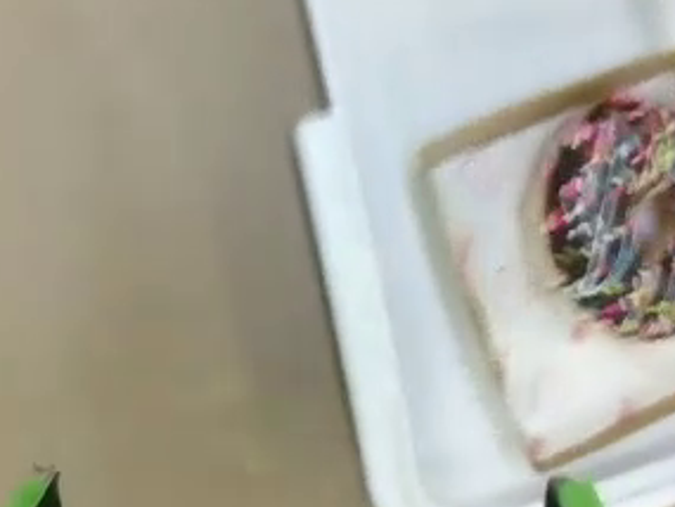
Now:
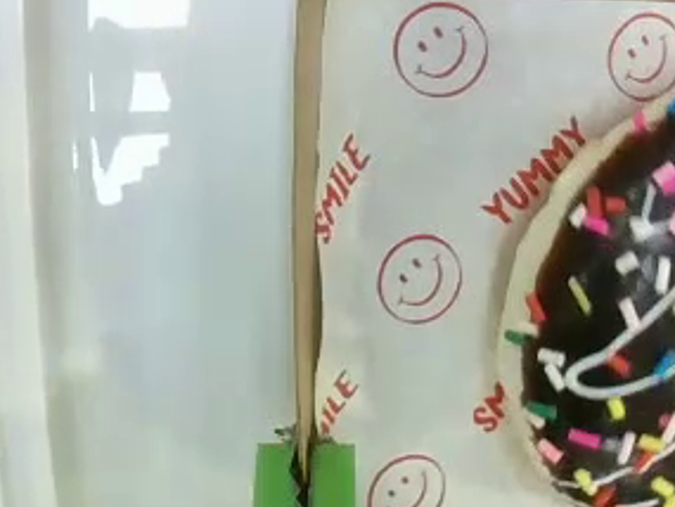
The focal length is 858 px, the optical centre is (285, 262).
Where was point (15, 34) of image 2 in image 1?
[364, 211]
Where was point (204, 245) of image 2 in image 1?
[454, 294]
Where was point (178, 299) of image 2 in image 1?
[448, 323]
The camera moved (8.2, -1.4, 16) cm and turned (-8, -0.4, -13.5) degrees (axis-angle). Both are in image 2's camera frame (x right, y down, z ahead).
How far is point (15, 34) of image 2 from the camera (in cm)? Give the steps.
In image 1: (364, 211)
Lens distortion: too large to triangulate
Estimated depth ≈ 13.2 cm
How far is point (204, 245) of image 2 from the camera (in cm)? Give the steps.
In image 1: (454, 294)
Lens distortion: small
Corrected for the turn = (454, 294) rotated by (8, 0.4, 13.5) degrees = (462, 214)
Parallax in x = 462 − 204 = 258 px
Pixels from centre = 462 − 285 = 177 px
Depth = (focal length × move right − pixels from centre × move ahead) / parallax = (858 × 8.2 − 177 × 16) / 258 = (7035.6 − 2832) / 258 = 4203.6 / 258 = 16.3 cm
